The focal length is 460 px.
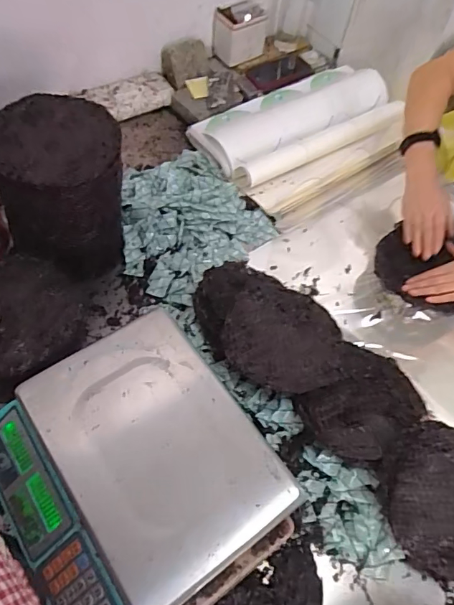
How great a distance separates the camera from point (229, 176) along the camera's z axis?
1017 millimetres

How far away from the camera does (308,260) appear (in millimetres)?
927

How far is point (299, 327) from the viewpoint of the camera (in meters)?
0.757

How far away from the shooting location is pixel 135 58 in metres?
1.147

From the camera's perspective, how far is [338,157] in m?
1.039

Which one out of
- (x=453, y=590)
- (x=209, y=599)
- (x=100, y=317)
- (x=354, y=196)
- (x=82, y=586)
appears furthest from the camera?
(x=354, y=196)

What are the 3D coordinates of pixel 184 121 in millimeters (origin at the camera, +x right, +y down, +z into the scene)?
(-103, -437, 1119)

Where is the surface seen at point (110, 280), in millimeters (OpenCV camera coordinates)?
(-224, -43, 881)

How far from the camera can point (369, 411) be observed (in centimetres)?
72.1

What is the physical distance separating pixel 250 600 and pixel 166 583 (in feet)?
0.568

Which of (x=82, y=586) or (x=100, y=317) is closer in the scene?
(x=82, y=586)

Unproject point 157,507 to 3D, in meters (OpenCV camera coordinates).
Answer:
(-0.082, 0.240, 0.544)

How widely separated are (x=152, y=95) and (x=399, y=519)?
3.343 feet

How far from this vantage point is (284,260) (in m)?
0.932

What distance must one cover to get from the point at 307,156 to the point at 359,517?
72.0 cm

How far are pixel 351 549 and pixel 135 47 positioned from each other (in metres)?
1.140

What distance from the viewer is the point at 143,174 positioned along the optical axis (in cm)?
98.6

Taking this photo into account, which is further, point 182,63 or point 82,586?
point 182,63

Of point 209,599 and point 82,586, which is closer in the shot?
point 82,586

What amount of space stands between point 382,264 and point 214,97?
1.839ft

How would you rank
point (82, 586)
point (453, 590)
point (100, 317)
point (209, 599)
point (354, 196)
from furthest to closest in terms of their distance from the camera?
point (354, 196) → point (100, 317) → point (453, 590) → point (209, 599) → point (82, 586)

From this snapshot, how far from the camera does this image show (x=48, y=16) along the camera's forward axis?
3.349ft

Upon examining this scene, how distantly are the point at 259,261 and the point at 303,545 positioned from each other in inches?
19.66
